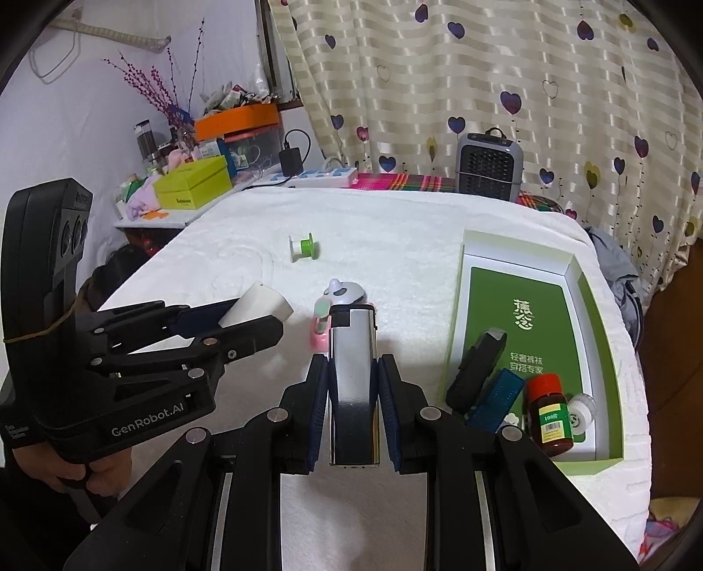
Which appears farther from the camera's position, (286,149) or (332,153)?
(332,153)

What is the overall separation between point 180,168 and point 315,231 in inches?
27.14

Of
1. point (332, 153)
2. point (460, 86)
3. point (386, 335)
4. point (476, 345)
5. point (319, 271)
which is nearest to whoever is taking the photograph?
point (476, 345)

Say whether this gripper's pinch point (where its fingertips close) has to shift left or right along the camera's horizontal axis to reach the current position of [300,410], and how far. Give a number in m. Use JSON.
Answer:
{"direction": "left", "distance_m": 0.018}

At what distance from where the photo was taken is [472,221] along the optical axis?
36.0 cm

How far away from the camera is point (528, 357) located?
0.620 feet

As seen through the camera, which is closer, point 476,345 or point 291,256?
point 476,345

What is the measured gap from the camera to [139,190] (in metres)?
0.69

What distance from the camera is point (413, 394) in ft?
0.29

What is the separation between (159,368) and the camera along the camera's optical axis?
0.299 feet

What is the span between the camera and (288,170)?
58.5cm

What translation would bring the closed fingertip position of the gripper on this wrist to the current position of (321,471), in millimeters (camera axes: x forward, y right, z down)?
(22, -20, 81)

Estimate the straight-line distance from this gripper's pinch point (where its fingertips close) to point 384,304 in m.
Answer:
0.14

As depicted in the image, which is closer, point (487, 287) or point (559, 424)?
point (559, 424)

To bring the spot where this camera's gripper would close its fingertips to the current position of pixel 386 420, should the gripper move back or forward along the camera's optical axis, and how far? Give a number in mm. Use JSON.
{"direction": "back", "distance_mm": 41}

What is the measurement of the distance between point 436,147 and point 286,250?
0.53 metres

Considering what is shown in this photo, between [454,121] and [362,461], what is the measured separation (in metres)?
0.71

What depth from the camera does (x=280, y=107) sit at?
767 mm

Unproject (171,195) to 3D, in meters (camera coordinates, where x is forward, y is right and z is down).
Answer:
(0.647, -0.539, -0.298)

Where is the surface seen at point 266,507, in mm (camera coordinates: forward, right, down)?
(44, -19, 48)

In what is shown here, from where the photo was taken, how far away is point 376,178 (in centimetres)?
58.8

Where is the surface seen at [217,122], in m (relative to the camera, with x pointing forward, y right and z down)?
(0.659, -0.425, -0.551)

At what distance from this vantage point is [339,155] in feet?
2.44

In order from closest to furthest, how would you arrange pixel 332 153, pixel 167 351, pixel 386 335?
pixel 167 351 → pixel 386 335 → pixel 332 153

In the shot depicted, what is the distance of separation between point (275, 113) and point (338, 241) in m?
0.71

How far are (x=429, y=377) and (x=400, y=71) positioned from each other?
726 mm

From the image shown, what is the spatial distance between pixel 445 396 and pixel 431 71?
2.376 feet
